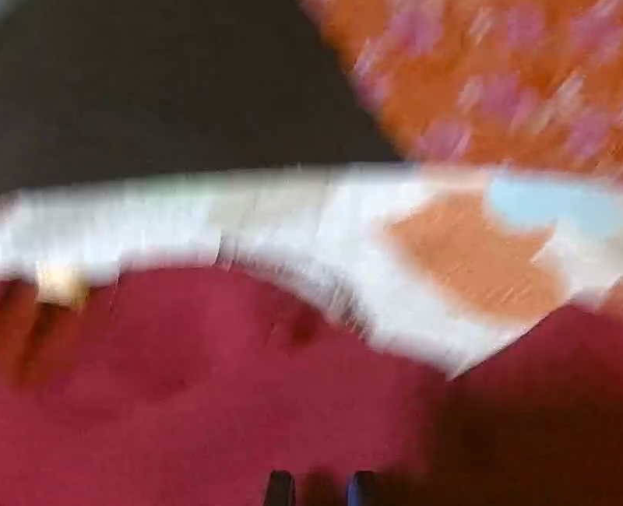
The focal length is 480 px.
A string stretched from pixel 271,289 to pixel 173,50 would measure 0.209 meters.
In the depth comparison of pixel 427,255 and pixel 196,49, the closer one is pixel 427,255.
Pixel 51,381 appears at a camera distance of 0.204 meters.
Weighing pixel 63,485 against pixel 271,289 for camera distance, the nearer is pixel 63,485.
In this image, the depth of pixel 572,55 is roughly 0.251 meters.
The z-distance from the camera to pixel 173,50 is 0.313 meters.
